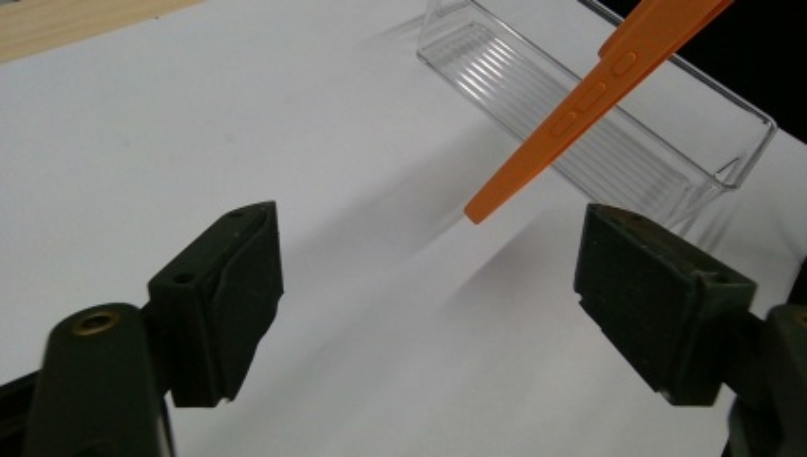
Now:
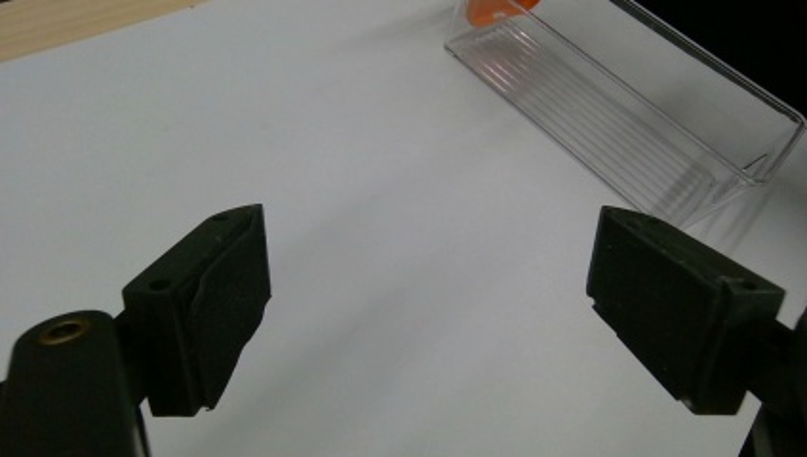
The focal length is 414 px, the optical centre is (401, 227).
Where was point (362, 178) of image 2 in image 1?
[332, 190]
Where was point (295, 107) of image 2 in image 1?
[262, 118]
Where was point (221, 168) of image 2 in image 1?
[183, 184]
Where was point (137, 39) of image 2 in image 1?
[94, 49]
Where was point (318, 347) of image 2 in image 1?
[286, 371]
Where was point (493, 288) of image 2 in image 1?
[469, 301]
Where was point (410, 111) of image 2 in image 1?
[381, 120]
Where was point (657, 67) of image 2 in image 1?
hidden
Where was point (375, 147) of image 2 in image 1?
[346, 158]
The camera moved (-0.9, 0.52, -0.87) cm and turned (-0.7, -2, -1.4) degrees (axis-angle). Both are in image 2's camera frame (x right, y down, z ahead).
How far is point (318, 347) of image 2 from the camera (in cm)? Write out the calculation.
Same point in image 1: (286, 371)
Lens distortion: small
Without the rotation = (286, 371) rotated by (0.7, 2, 1.4) degrees = (298, 361)
Disparity in x = 298 - 318 = -20 px
Pixels from centre = 298 - 401 = -103 px
Depth = (focal length * move right - pixels from centre * move ahead) / disparity = (414 * (-0.9) - (-103) * (-0.87)) / (-20) = (-372.6 - 89.61) / (-20) = -462.21 / (-20) = 23.1 cm
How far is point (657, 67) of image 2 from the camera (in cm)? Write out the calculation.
Same point in image 1: hidden, so can't triangulate
Estimated depth: about 42.4 cm
